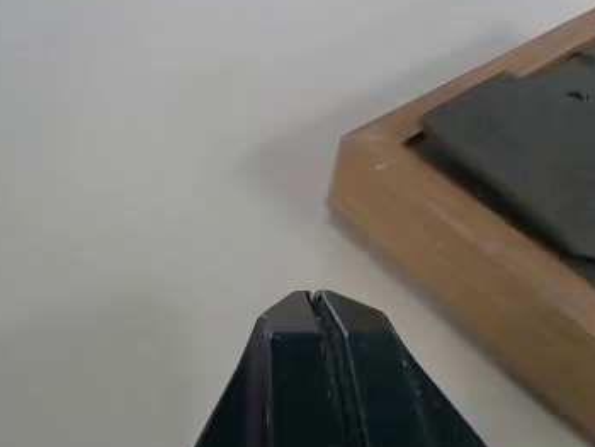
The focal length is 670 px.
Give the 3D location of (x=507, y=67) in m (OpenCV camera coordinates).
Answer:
(0.053, -0.039, 0.175)

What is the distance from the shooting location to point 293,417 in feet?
0.209

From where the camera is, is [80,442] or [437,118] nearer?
[80,442]

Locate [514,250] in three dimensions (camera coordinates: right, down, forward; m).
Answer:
(0.041, 0.005, 0.130)

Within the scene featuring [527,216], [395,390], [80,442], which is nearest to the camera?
[395,390]

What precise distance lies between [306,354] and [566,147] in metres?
0.100

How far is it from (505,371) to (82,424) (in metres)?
0.083

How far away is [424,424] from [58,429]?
0.242 feet

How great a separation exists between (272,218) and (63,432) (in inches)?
2.71

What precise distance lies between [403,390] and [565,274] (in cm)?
7.0

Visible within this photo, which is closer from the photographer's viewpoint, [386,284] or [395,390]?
[395,390]

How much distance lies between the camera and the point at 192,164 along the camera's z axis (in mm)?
168

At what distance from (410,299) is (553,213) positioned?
0.034 meters

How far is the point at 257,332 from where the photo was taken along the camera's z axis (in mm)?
79

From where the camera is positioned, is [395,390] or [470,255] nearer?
[395,390]

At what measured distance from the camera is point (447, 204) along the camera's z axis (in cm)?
13.7

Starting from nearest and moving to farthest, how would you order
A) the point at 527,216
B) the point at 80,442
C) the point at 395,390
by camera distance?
the point at 395,390
the point at 80,442
the point at 527,216

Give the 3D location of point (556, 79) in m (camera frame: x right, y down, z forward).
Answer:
(0.063, -0.035, 0.171)

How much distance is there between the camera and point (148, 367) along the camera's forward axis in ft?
0.407

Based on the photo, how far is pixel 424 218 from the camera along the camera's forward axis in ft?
0.457

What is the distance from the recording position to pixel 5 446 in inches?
4.33

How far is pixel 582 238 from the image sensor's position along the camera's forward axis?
13.0 cm

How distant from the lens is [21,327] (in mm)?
128
